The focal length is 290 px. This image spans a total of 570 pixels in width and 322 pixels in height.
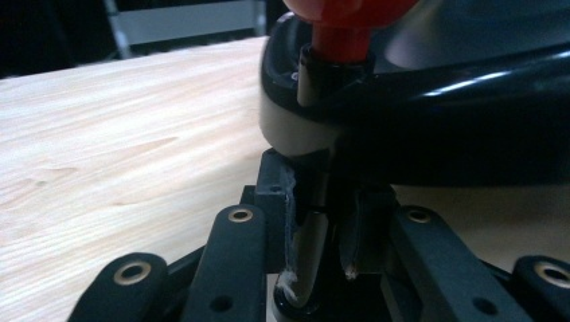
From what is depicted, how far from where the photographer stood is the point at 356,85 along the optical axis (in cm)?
6.9

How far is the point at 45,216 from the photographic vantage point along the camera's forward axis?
171 mm

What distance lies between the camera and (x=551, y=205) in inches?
7.63

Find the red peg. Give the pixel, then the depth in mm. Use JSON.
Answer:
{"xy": [343, 34], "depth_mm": 65}

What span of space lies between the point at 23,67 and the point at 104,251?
173.1 cm

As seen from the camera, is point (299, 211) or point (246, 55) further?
point (246, 55)

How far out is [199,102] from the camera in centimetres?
28.2

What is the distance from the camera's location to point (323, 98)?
0.238ft

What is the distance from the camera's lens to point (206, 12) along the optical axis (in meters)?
1.530

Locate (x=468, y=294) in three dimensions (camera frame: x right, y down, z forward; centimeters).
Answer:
(3.2, 2.3, 5.0)

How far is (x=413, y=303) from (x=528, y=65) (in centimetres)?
5.4

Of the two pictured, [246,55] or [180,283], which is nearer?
[180,283]

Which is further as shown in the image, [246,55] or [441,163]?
[246,55]

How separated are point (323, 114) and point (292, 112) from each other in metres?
0.010

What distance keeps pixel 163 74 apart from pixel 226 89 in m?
0.083

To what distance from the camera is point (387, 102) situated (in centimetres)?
6.4

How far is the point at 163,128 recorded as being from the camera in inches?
9.69

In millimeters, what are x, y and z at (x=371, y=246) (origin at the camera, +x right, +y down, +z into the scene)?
(24, 24, 81)
